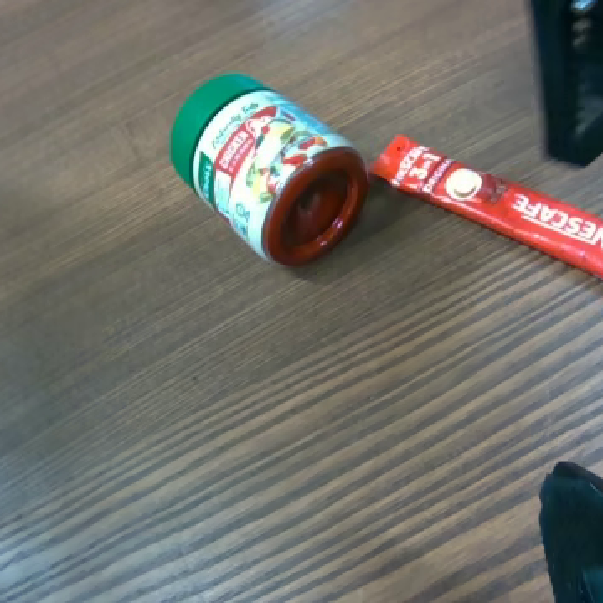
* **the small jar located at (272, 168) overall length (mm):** 99
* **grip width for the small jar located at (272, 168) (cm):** 5.9
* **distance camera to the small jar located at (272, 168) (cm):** 22.9
